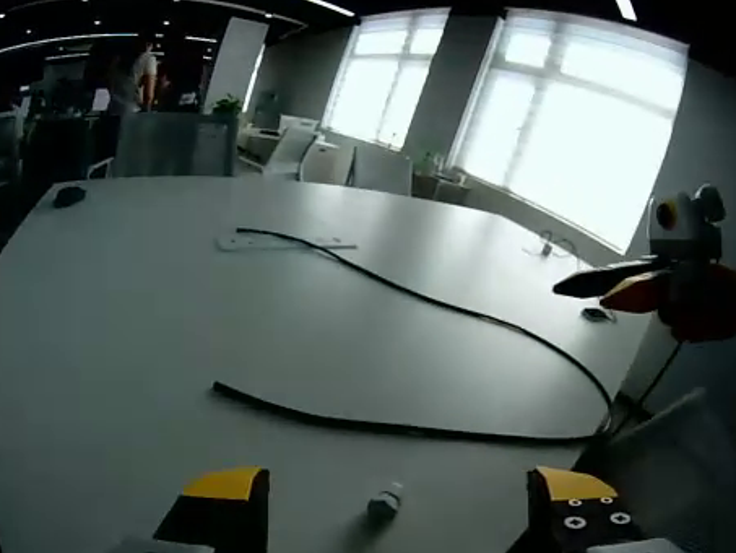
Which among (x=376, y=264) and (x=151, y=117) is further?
(x=151, y=117)

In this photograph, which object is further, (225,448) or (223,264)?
(223,264)

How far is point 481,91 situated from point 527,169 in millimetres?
980

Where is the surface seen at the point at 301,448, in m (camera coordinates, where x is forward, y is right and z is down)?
(0.262, -0.059, 0.143)

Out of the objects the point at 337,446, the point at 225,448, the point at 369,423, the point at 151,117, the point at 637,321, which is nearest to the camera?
the point at 225,448

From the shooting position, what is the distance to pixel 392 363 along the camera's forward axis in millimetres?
408

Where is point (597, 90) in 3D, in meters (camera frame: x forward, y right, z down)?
(1.965, 1.715, -1.539)

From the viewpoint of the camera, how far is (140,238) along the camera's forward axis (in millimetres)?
525

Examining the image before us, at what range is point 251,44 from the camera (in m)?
5.271

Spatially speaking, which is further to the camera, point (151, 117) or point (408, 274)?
point (151, 117)

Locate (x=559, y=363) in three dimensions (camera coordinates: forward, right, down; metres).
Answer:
(0.521, 0.335, 0.146)

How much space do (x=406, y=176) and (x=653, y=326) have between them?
1.920 m

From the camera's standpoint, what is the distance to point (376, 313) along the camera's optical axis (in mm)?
510

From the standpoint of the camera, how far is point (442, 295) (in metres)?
0.639

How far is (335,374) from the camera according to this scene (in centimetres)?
36.1

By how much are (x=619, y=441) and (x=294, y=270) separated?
54.6cm

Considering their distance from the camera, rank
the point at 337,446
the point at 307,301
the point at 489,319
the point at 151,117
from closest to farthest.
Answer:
the point at 337,446, the point at 307,301, the point at 489,319, the point at 151,117

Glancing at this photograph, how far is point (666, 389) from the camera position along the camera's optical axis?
153.3cm

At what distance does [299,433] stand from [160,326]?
8.34 inches

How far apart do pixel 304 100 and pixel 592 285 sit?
232.75 inches

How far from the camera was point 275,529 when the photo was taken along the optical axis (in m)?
0.186

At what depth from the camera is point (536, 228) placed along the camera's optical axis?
8.064 feet

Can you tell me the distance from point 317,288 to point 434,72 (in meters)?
3.623
